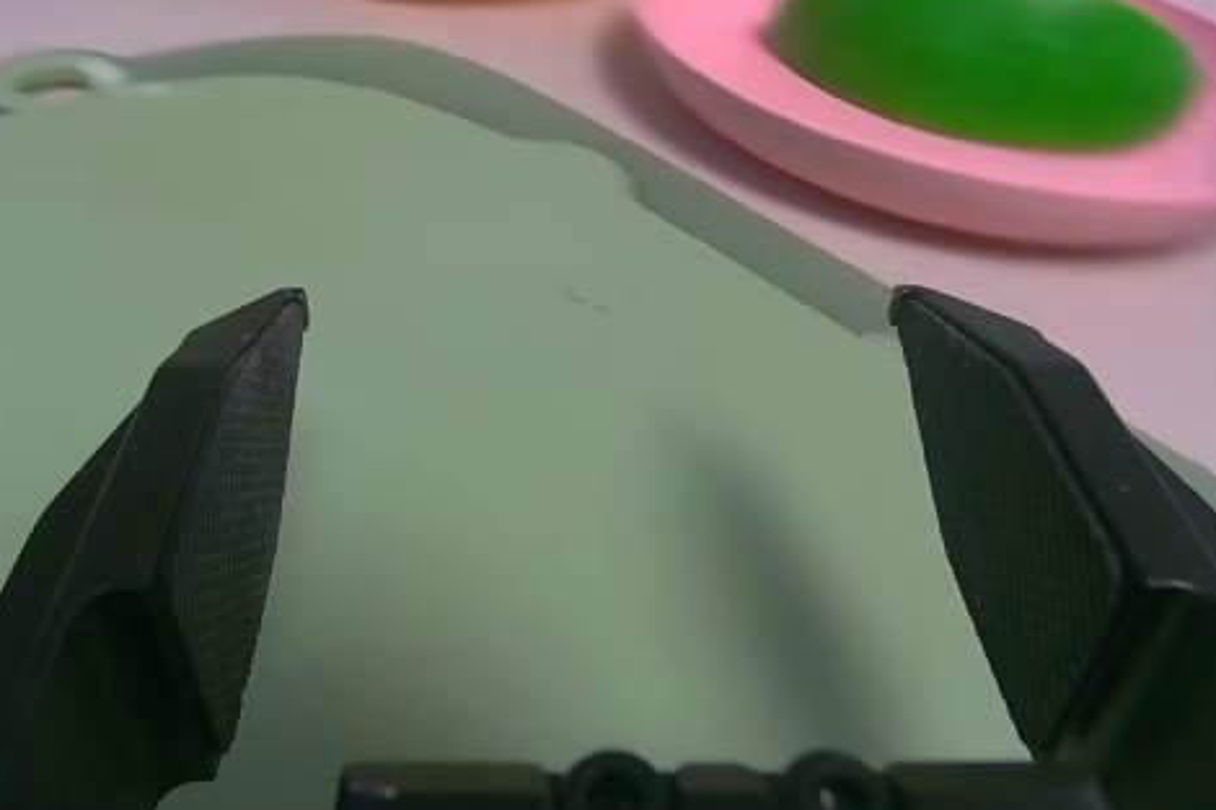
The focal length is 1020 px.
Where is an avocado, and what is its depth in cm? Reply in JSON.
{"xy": [981, 50], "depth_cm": 27.7}
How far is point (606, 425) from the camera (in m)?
0.184
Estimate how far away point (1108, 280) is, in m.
0.234
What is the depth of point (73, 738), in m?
0.074
